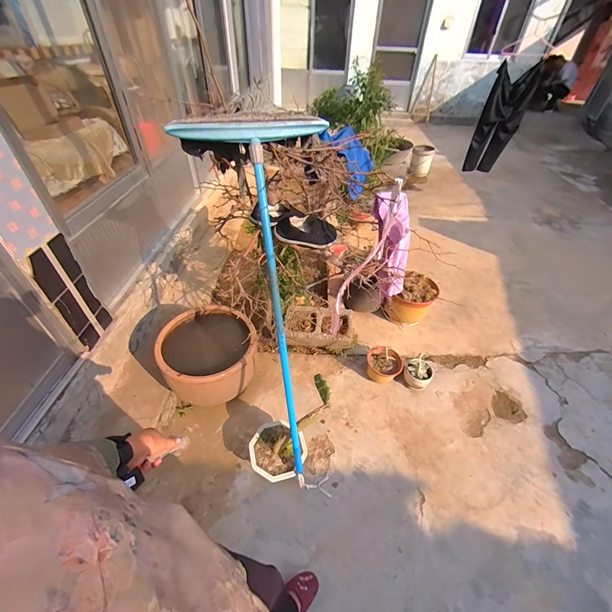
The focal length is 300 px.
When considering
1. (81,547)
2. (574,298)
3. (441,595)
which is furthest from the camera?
(574,298)

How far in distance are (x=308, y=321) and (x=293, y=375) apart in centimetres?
29.0

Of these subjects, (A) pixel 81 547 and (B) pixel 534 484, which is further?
(B) pixel 534 484

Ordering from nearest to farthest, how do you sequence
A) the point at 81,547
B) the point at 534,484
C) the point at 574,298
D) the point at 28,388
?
1. the point at 81,547
2. the point at 28,388
3. the point at 534,484
4. the point at 574,298

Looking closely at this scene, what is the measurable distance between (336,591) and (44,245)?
5.138 ft

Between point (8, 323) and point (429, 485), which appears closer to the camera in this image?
point (8, 323)

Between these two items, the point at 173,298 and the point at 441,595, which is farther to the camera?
the point at 173,298

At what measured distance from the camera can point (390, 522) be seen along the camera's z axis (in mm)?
1094

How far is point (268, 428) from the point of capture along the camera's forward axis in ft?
4.063

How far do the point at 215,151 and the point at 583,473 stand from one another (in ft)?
6.208

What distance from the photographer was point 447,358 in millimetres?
1690

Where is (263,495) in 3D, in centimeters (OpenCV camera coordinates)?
(-16.1, 72.4, 114.8)

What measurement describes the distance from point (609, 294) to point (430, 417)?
170.0 cm

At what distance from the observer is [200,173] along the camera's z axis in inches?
83.53

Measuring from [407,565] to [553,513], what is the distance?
24.33 inches

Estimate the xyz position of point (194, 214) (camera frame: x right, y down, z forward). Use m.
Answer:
(-0.809, -0.662, 2.183)

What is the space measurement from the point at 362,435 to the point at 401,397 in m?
0.300

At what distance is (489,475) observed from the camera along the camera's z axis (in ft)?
4.141

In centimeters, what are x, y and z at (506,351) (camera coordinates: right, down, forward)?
(113.2, 25.9, 170.1)

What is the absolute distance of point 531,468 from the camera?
1.273 metres

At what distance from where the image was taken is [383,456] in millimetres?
1292

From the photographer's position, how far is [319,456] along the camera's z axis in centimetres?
128.3

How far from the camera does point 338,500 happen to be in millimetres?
1149
